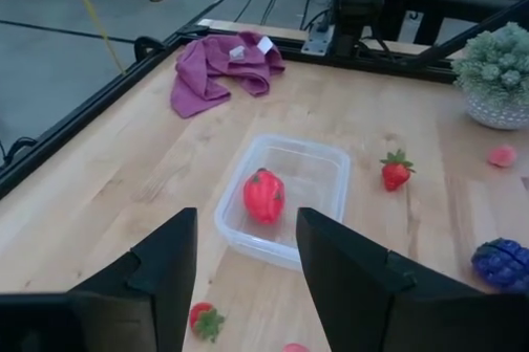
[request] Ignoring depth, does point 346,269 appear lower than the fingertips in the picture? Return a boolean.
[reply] true
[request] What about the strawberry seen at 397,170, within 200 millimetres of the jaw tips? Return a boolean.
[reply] false
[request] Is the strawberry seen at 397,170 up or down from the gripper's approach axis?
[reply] down
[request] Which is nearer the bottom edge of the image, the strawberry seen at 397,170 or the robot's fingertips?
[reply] the robot's fingertips
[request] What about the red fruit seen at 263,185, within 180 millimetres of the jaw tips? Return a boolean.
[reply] false
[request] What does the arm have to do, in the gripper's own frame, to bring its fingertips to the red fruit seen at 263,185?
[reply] right: 39 millimetres, down: 94 millimetres, forward: 251 millimetres
